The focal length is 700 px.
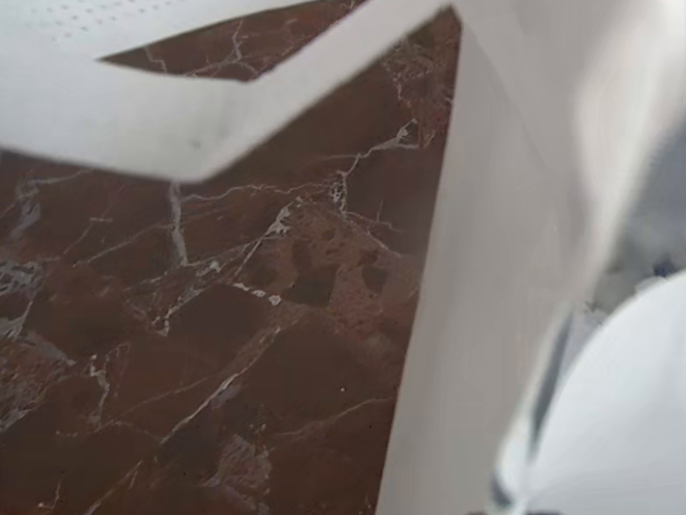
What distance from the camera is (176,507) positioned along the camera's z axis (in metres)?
0.358

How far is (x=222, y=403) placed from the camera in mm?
378

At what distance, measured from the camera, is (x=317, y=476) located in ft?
1.166

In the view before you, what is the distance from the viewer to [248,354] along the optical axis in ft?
1.279

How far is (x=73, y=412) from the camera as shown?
1.266 feet

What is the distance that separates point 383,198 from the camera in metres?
0.429

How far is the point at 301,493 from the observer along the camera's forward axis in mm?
352

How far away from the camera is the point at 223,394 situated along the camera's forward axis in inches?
14.98

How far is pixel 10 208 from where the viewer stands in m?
0.452
